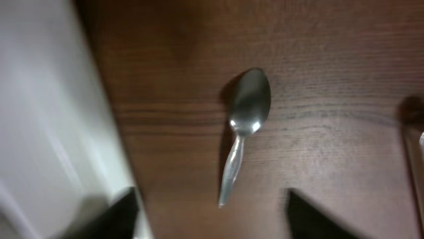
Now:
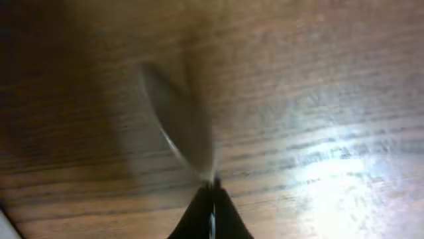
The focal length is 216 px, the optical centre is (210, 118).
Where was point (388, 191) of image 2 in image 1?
[343, 138]
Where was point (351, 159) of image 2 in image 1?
[327, 117]
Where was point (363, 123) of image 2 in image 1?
[337, 97]
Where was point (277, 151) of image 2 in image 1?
[287, 107]
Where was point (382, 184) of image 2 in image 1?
[340, 134]
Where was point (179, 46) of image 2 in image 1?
[247, 41]
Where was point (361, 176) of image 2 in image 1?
[330, 128]
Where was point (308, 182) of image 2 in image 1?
[300, 128]
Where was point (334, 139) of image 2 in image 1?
[320, 105]
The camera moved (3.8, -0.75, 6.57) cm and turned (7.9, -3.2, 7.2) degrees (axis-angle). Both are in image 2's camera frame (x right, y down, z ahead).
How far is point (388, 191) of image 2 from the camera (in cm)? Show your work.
Same point in image 1: (343, 138)
Lens distortion: small
Corrected for the turn = (343, 138) rotated by (-7.9, 3.2, -7.2) degrees = (366, 151)
Shift in y = 151 - 191 = -40 px
Pixels from centre = 151 - 118 = 33 px
Depth = (focal length * move down - pixels from centre * move ahead) / shift = (216 * (-0.75) - 33 * 6.57) / (-40) = (-162 - 216.81) / (-40) = -378.81 / (-40) = 9.5 cm
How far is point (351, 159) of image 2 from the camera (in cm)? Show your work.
Same point in image 1: (327, 117)
Lens distortion: small
Corrected for the turn = (327, 117) rotated by (-7.9, 3.2, -7.2) degrees = (344, 131)
Shift in y = 131 - 159 = -28 px
Pixels from centre = 131 - 118 = 13 px
Depth = (focal length * move down - pixels from centre * move ahead) / shift = (216 * (-0.75) - 13 * 6.57) / (-28) = (-162 - 85.41) / (-28) = -247.41 / (-28) = 8.8 cm
